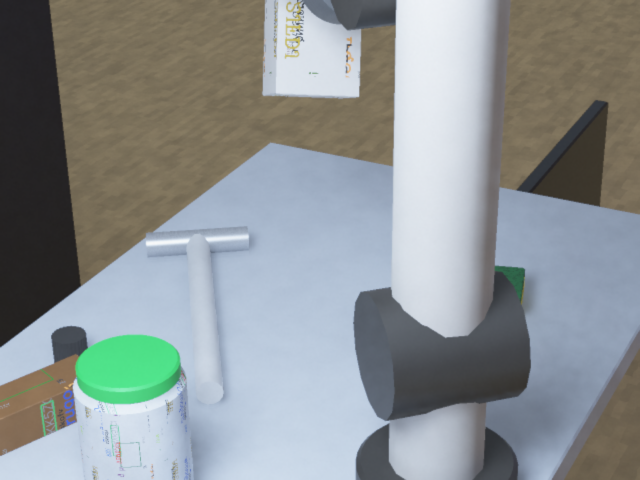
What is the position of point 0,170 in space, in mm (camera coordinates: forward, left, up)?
(1852, 422, 92)

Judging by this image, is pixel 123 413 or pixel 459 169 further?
pixel 123 413

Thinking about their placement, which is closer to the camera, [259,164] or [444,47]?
[444,47]

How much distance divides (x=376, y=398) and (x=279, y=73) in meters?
0.33

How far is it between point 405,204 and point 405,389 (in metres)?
0.14

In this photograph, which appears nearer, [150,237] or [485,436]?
[485,436]

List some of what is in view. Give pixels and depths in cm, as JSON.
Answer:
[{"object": "cap", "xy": [68, 342], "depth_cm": 131.5}, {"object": "jar", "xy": [133, 410], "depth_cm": 106.0}]

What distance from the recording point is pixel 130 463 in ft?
3.54

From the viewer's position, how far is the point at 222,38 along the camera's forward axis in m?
4.52

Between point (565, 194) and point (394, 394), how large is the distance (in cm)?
183.6

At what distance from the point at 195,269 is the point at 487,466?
44.0 cm

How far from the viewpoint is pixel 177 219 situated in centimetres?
160.1

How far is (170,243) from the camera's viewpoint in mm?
1507

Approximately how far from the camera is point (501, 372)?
3.445ft

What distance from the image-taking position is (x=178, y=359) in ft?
3.58

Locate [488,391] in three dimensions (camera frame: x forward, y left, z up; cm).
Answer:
(106.0, -12.7, -11.5)

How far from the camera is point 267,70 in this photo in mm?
1299

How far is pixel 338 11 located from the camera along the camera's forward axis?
101.1 cm
